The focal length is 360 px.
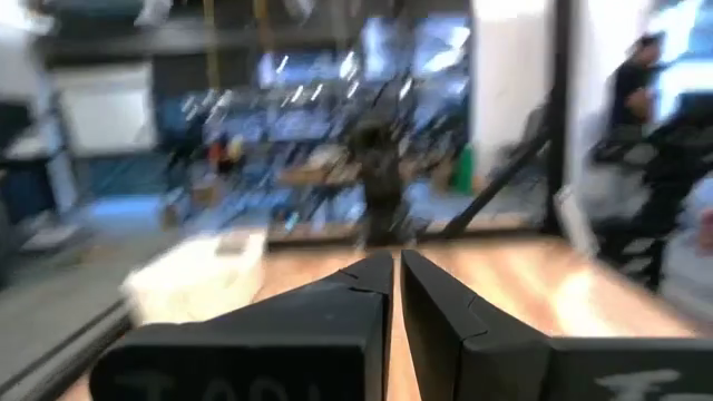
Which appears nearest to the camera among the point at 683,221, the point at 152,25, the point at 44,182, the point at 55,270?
the point at 683,221

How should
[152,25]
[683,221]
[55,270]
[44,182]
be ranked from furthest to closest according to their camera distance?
[152,25]
[44,182]
[55,270]
[683,221]

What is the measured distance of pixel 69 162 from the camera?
4.027 m

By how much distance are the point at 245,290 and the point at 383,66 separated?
4.015 metres

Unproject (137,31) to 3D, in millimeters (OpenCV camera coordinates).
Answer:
(-2465, -1912, 3958)

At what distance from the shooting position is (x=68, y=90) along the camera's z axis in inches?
155.77

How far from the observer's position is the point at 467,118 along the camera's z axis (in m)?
4.169

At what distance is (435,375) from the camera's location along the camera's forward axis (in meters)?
0.072

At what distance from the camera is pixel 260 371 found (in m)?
0.036

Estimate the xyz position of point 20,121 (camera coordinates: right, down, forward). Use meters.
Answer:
(-3.157, -0.766, 3.327)

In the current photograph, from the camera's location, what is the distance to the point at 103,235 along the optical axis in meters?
3.611

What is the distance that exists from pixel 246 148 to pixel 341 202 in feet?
5.263

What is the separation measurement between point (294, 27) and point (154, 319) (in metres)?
4.249

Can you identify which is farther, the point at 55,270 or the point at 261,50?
the point at 261,50

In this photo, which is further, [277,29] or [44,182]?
[277,29]

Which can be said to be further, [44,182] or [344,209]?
[44,182]

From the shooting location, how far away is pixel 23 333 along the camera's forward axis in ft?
6.520

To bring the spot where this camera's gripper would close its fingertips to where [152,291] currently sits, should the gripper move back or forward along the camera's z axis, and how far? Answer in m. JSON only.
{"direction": "forward", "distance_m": 0.350}

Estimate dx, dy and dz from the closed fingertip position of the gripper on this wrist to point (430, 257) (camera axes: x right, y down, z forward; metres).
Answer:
(0.124, 0.083, 0.581)

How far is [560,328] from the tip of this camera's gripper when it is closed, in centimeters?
43.3

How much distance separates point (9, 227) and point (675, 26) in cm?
485.1

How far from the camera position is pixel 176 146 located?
13.447 ft

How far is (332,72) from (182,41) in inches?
67.36

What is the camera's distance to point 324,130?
4.206 meters

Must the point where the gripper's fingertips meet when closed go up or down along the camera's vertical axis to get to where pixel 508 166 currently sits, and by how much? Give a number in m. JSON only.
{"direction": "up", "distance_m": 0.097}

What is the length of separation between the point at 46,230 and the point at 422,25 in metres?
4.377

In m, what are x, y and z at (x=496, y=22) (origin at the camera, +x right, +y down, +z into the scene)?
(1.515, -2.022, 3.993)
